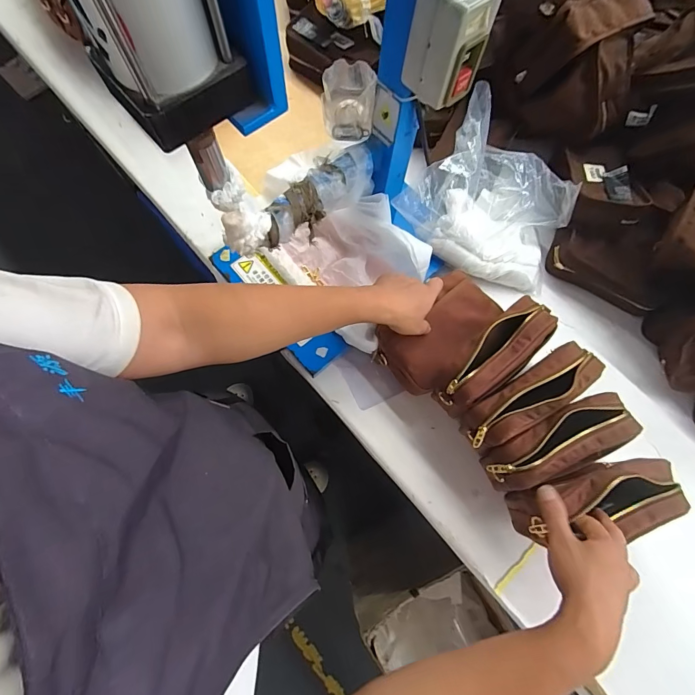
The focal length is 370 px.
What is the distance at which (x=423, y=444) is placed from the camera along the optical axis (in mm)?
579

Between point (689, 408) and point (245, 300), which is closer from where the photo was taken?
point (245, 300)

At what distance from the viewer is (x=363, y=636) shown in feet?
1.95

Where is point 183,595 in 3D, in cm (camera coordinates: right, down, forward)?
(-9.4, 14.2, 21.5)

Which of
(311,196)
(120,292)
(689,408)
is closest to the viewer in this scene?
(120,292)

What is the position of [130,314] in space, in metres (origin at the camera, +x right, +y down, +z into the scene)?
(-0.177, -0.027, 0.304)

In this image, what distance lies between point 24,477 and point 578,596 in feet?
1.33

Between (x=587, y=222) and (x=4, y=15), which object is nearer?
(x=587, y=222)

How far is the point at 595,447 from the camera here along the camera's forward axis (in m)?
0.46

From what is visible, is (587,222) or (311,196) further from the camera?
(587,222)

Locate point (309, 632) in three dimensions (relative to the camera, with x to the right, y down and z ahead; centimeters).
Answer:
(-11.8, 87.8, 115.1)

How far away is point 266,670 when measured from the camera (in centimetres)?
110.6

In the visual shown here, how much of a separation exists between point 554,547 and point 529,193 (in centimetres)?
46.6

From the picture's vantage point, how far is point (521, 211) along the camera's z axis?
559 mm

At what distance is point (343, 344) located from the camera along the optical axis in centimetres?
57.5

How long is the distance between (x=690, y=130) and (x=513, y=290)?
1.014 ft

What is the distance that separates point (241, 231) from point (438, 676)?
0.46 metres

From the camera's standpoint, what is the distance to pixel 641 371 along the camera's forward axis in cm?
61.5

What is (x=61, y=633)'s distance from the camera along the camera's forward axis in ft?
0.47

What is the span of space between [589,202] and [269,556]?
646 millimetres

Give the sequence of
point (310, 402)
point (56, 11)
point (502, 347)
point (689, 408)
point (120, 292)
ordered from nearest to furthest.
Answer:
point (120, 292) → point (502, 347) → point (689, 408) → point (56, 11) → point (310, 402)

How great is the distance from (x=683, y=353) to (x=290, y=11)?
3.109 ft

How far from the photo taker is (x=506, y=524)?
20.94 inches
